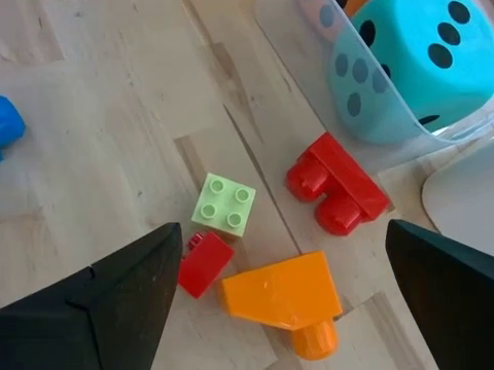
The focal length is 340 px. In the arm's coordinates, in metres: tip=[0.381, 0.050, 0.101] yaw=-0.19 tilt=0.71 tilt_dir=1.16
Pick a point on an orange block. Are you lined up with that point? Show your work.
Orange block: pixel (278, 290)
Where the gripper would land if it went straight down: (244, 268)
Gap right in the image ≈ 0.015 m
Gap up in the image ≈ -0.013 m
Image right, in the arm's axes = (cos(yaw), sin(yaw)) = (cos(-0.19), sin(-0.19)) = (0.982, -0.189)
Image up, in the arm's axes = (-sin(yaw), cos(yaw)) = (0.189, 0.982)
Move = gap right × image right + gap up × image up = 0.015 × (0.982, -0.189) + (-0.013) × (0.189, 0.982) = (0.012, -0.016) m
Goal = tip + move = (0.381, 0.050) + (0.012, -0.016) = (0.393, 0.034) m
Length of the move = √(0.012² + (-0.016)²) = 0.02000 m
Lined up (within 0.02 m)? 0.02000 ≥ 0.02, so no
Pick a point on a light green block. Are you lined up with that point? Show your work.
Light green block: pixel (221, 201)
Where the gripper would land if it went straight down: (244, 268)
Gap right in the image ≈ -0.017 m
Gap up in the image ≈ 0.036 m
Image right, in the arm's axes = (cos(yaw), sin(yaw)) = (cos(-0.19), sin(-0.19)) = (0.982, -0.189)
Image up, in the arm's axes = (-sin(yaw), cos(yaw)) = (0.189, 0.982)
Move = gap right × image right + gap up × image up = -0.017 × (0.982, -0.189) + 0.036 × (0.189, 0.982) = (-0.010, 0.039) m
Goal = tip + move = (0.381, 0.050) + (-0.010, 0.039) = (0.371, 0.089) m
Length of the move = √((-0.010)² + 0.039²) = 0.040 m
Lined up (within 0.02 m)? 0.040 ≥ 0.02, so no
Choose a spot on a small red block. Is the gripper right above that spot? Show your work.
Small red block: pixel (203, 262)
Where the gripper would land if it went straight down: (244, 268)
Gap right in the image ≈ -0.026 m
Gap up in the image ≈ 0.000 m
Image right, in the arm's axes = (cos(yaw), sin(yaw)) = (cos(-0.19), sin(-0.19)) = (0.982, -0.189)
Image up, in the arm's axes = (-sin(yaw), cos(yaw)) = (0.189, 0.982)
Move = gap right × image right + gap up × image up = -0.026 × (0.982, -0.189) + 0.000 × (0.189, 0.982) = (-0.026, 0.005) m
Goal = tip + move = (0.381, 0.050) + (-0.026, 0.005) = (0.355, 0.055) m
Length of the move = √((-0.026)² + 0.005²) = 0.026 m
Lined up (within 0.02 m)? 0.026 ≥ 0.02, so no
